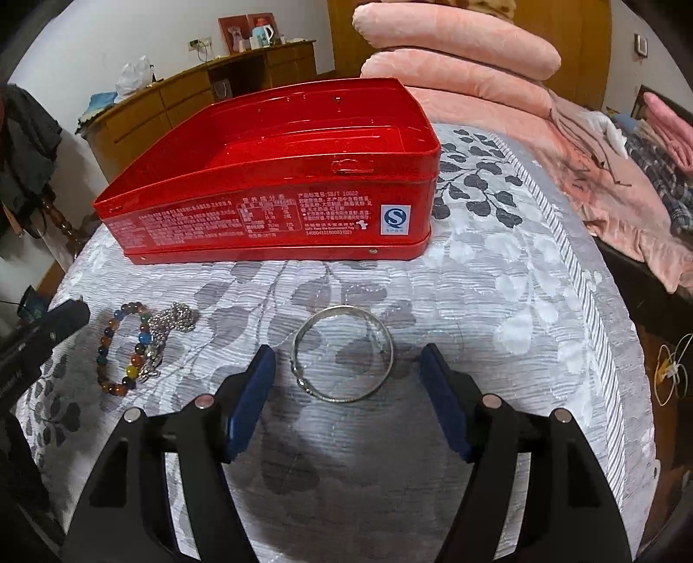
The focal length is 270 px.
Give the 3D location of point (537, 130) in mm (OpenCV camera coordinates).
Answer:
(498, -404, 477)

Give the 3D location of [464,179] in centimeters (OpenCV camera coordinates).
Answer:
(10.2, -9.2, 20.5)

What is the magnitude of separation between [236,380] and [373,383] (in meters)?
0.059

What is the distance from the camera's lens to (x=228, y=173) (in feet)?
0.366

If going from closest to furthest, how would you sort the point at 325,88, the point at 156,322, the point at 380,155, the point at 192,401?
the point at 192,401, the point at 380,155, the point at 156,322, the point at 325,88

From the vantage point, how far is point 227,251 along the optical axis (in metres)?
0.157

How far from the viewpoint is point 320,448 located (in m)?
0.096

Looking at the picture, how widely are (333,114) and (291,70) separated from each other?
229.1 cm

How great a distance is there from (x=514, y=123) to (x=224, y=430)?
78.8cm

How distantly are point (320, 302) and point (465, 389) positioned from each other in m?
0.088

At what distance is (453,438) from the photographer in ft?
0.207

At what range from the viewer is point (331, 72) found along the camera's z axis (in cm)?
286.5

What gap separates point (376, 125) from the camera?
0.284m

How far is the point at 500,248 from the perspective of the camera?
6.07 inches

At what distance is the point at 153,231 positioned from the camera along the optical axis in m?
0.144

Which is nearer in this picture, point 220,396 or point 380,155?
point 220,396

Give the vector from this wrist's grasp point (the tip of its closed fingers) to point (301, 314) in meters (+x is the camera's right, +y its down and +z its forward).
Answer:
(-0.025, -0.021, 0.008)

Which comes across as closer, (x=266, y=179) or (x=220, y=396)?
(x=220, y=396)

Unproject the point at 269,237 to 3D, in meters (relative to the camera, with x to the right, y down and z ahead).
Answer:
(-0.044, -0.027, 0.146)

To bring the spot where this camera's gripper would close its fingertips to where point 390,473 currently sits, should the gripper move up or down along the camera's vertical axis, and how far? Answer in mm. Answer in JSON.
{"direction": "down", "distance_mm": 40}

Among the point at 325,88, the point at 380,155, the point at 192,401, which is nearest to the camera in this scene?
the point at 192,401

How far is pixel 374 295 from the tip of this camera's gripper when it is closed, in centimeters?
3.5

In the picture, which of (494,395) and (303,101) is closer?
(494,395)

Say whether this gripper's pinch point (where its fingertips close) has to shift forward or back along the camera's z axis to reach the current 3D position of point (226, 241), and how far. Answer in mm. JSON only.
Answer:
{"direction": "forward", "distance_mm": 21}

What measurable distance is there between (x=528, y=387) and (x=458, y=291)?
6.6 centimetres

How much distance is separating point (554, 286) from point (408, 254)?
0.327ft

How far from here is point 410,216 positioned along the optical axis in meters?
0.129
